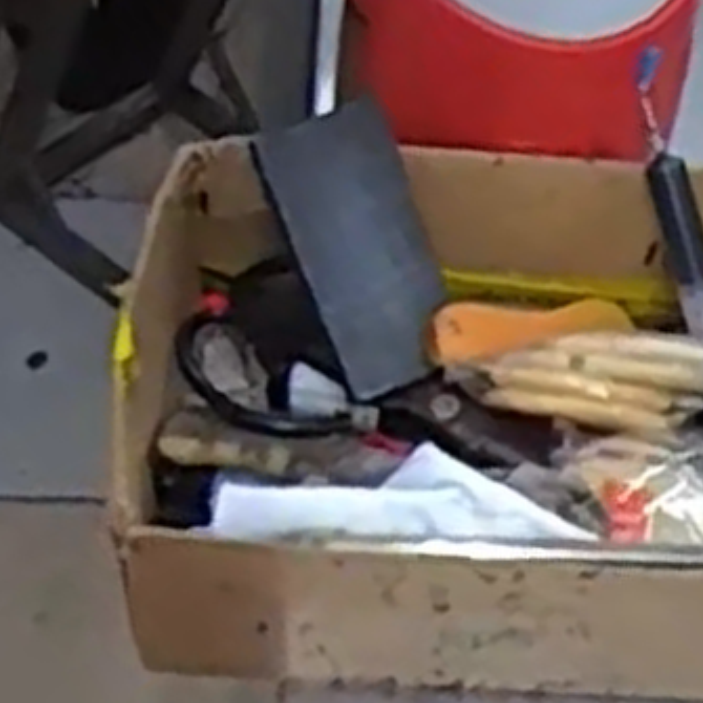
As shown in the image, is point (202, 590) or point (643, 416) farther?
point (643, 416)

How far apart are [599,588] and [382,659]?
104 mm

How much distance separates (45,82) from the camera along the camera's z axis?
61.70 inches

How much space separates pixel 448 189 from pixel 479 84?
47 millimetres

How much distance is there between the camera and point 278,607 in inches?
23.90

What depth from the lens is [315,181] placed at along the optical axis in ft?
2.171

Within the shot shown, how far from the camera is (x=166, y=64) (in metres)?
1.771

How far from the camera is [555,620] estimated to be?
1.958 feet

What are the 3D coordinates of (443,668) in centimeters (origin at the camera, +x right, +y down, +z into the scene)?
(3.6, 12.0, 64.4)

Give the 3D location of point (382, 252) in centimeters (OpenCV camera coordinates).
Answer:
(1.3, -4.1, 68.0)

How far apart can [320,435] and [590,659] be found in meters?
0.141

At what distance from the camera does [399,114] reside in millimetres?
716

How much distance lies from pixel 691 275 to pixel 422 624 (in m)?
0.189

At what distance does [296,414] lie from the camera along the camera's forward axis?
0.695 meters

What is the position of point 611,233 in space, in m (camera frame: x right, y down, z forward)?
(0.114, -0.051, 0.711)

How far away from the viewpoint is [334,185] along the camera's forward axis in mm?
665

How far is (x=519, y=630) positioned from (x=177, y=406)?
177mm

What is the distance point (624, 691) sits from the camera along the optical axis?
2.126 feet

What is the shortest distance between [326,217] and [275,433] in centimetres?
9.1
